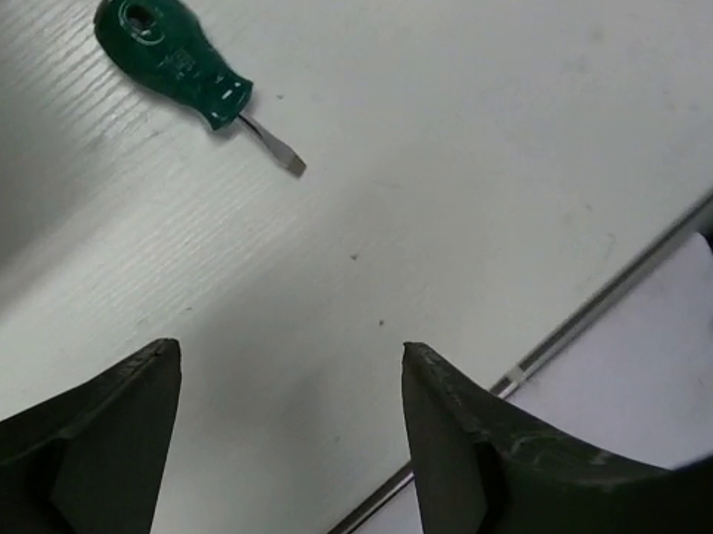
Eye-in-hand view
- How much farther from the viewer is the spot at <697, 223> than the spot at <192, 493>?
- 6.3 cm
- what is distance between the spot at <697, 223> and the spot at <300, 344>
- 22.3 cm
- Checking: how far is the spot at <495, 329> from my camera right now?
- 29.7 cm
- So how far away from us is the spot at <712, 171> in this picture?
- 32.3 cm
